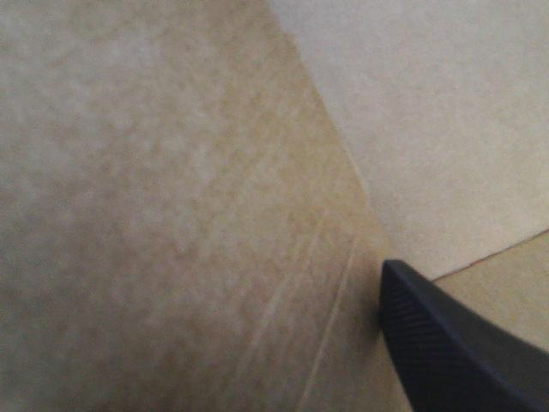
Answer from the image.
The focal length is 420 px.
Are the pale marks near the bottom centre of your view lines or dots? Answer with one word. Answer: Lines
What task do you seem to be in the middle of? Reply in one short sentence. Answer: I seem to be reaching toward or handling a brown, cardboard-like surface, but the exact task isn't clear.
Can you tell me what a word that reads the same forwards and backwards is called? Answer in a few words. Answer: It's called a palindrome
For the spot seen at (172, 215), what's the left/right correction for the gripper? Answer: Left: 1.6 cm.
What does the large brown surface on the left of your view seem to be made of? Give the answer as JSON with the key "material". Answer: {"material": "cardboard or brown paper"}
